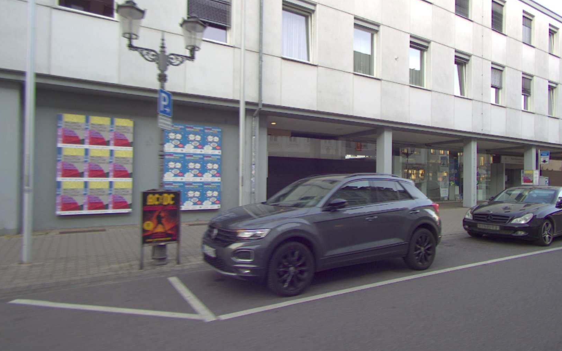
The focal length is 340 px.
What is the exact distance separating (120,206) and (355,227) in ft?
23.7

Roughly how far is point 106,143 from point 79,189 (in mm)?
1341

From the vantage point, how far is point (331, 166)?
1651cm

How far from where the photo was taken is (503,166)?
88.8ft

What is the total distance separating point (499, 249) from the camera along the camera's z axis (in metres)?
7.30

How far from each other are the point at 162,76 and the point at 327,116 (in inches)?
308

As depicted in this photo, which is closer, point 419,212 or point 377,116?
point 419,212

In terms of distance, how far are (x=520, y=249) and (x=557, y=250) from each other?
0.71 meters

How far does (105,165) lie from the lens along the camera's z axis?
9.40 metres

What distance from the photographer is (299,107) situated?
1190cm

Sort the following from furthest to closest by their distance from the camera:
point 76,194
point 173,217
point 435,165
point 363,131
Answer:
point 435,165 → point 363,131 → point 76,194 → point 173,217

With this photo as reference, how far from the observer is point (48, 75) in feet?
27.0

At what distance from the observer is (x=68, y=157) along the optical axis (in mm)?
8963

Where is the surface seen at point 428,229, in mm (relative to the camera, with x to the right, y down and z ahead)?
(2543, 894, 5896)

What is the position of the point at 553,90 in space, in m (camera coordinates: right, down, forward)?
(17.62, -5.31, 21.81)

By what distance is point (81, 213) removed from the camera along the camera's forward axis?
9248 millimetres

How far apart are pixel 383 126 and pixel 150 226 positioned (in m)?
11.2

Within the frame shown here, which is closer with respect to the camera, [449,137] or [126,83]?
[126,83]

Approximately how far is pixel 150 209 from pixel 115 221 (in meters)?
4.73

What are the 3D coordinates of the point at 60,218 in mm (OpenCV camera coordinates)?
(-5771, 1068, 9042)

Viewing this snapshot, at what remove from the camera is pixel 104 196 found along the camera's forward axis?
30.8ft

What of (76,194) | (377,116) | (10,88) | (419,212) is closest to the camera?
(419,212)

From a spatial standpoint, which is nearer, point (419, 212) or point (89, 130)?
point (419, 212)
